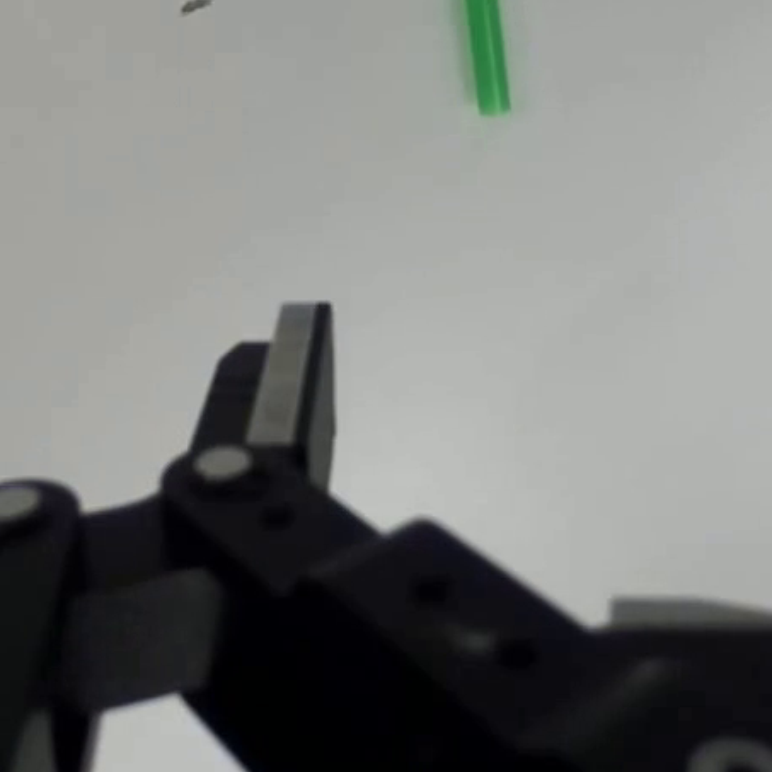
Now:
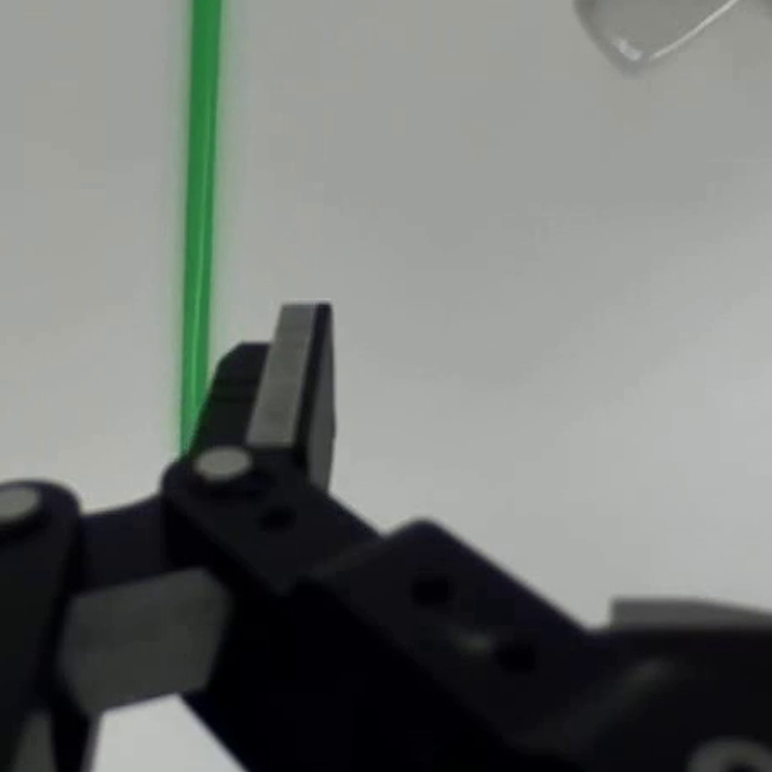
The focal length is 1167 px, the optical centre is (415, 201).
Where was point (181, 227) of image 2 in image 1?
out of view
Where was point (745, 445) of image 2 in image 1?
out of view
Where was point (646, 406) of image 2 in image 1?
out of view
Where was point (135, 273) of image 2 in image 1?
out of view
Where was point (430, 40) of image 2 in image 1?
out of view
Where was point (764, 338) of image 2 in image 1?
out of view
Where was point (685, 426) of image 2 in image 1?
out of view
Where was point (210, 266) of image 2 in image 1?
out of view
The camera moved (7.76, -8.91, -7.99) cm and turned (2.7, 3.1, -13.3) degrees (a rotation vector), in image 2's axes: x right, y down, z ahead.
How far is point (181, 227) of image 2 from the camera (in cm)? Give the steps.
Match in image 1: out of view, so can't triangulate
Depth by eye ≈ 33.4 cm
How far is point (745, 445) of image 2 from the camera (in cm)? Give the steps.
Match in image 1: out of view, so can't triangulate
Depth by eye ≈ 35.5 cm
